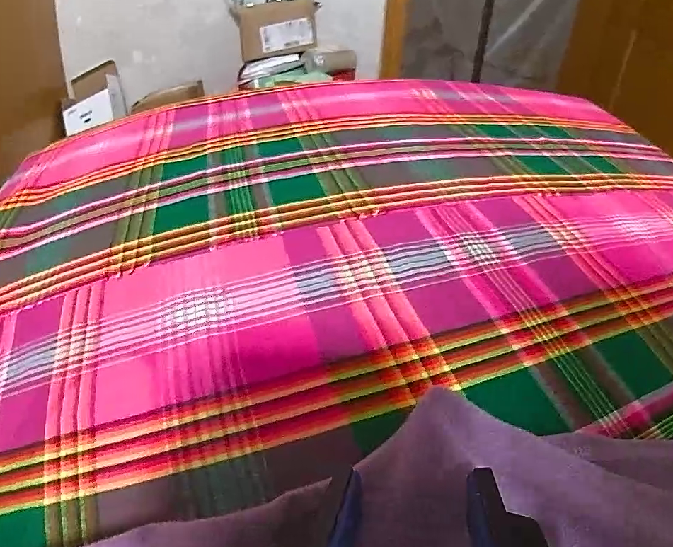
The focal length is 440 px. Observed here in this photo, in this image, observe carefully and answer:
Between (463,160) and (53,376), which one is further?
(463,160)

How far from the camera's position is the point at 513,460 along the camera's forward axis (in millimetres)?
126

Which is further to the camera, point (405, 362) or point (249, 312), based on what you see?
point (249, 312)

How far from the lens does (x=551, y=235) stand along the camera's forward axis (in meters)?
0.255

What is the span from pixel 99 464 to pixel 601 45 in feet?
5.965

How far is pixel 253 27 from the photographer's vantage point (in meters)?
1.010

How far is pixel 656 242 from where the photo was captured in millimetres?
260

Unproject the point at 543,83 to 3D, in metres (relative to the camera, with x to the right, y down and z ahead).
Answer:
(0.837, -0.879, 1.629)

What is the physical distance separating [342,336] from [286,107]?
32.1cm

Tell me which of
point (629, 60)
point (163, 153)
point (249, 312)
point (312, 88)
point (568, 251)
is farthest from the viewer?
point (629, 60)

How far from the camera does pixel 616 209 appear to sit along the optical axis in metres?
0.289

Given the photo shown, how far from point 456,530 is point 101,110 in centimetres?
129.3

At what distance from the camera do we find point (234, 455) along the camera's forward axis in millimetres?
151

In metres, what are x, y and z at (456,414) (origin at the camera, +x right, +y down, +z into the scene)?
(0.040, 0.048, 0.139)

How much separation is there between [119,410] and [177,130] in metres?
0.318

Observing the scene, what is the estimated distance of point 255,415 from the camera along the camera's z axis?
16.4 cm

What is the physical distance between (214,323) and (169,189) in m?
0.153

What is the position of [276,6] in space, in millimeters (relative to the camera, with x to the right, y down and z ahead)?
(-189, -712, 997)

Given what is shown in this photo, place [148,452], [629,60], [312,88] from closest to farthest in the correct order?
1. [148,452]
2. [312,88]
3. [629,60]

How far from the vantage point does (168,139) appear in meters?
0.390

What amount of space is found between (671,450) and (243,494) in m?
0.173

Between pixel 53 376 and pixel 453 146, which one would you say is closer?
pixel 53 376

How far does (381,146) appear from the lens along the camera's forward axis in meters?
0.350
